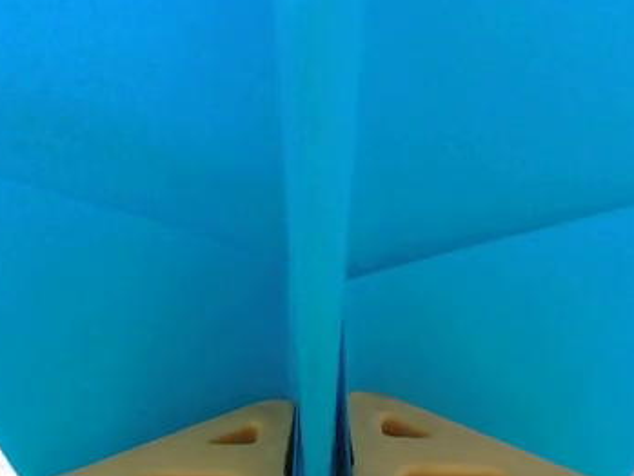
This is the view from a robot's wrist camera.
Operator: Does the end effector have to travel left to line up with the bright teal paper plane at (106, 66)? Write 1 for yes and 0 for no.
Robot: 1
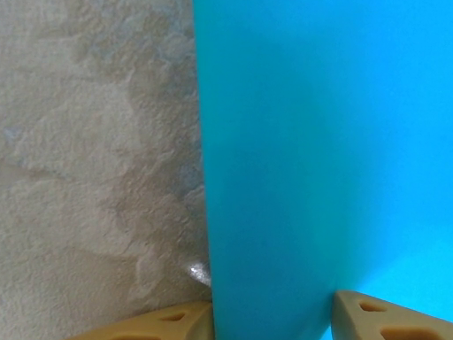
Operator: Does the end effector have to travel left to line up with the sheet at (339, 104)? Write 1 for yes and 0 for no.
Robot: 0
